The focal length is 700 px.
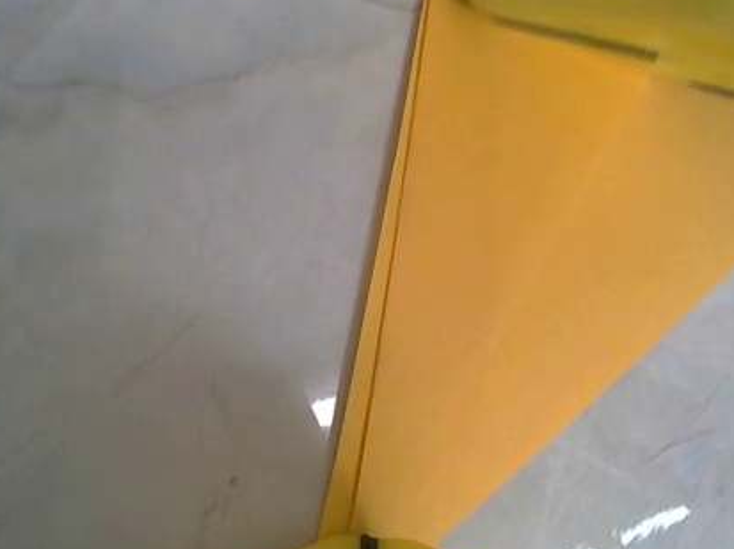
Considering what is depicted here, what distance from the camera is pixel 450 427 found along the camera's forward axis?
9.8 centimetres

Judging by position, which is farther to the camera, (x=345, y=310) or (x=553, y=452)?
(x=553, y=452)

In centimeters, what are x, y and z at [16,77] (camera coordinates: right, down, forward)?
(-3.2, -1.8, 6.5)

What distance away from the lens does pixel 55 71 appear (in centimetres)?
6.6

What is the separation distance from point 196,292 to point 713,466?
106mm

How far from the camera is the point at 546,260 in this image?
102mm

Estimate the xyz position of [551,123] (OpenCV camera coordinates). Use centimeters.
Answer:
(2.6, -2.1, 9.8)

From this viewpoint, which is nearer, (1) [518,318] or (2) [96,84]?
(2) [96,84]

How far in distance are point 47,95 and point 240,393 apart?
0.122 feet

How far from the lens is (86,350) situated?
0.235ft

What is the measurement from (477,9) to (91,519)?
75 millimetres

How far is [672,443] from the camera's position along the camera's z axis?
12.3 centimetres

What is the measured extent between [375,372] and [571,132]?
0.044 meters

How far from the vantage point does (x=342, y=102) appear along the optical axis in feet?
0.266

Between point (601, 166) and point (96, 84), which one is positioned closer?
point (96, 84)

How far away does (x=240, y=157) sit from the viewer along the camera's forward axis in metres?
0.076

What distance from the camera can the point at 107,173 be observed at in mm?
70

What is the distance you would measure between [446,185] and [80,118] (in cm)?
4.4

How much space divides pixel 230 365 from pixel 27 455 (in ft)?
0.075

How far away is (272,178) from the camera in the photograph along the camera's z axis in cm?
7.8

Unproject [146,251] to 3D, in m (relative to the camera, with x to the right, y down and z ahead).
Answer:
(-0.023, -0.002, 0.073)
